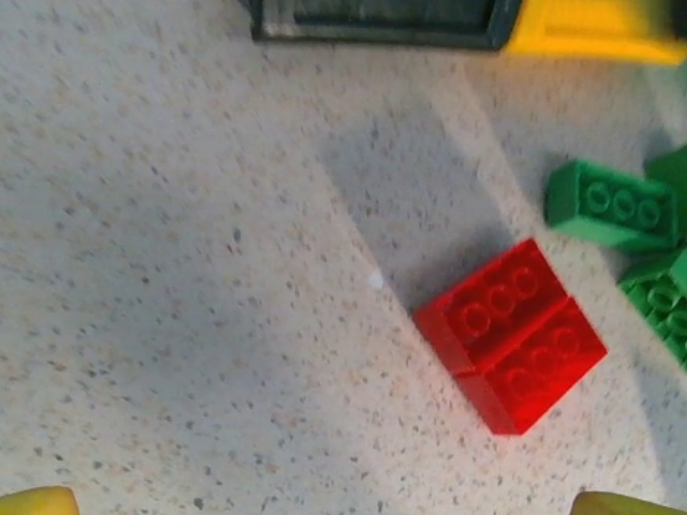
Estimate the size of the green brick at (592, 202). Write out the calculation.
True size ≈ 7.0 cm
Edge pixels: (546, 189), (677, 226)
Apparent size = √((677 − 546)² + (226 − 189)²) = 136 px
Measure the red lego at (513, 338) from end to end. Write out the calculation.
True size ≈ 6.5 cm
Edge pixels: (470, 276), (556, 401)
Apparent size = √((556 − 470)² + (401 − 276)²) = 152 px
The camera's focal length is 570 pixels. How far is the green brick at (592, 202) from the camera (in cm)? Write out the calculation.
Distance from the camera = focal length × true size / apparent size = 570 × 7.0 / 136 = 29.3 cm
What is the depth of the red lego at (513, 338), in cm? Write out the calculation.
Distance from the camera = focal length × true size / apparent size = 570 × 6.5 / 152 = 24.4 cm
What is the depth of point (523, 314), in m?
0.249
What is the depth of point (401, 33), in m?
0.241
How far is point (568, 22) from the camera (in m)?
0.265
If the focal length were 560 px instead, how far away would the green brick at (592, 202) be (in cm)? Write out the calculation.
Distance from the camera = focal length × true size / apparent size = 560 × 7.0 / 136 = 28.8 cm
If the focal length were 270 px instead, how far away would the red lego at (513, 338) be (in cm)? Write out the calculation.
Distance from the camera = focal length × true size / apparent size = 270 × 6.5 / 152 = 11.5 cm
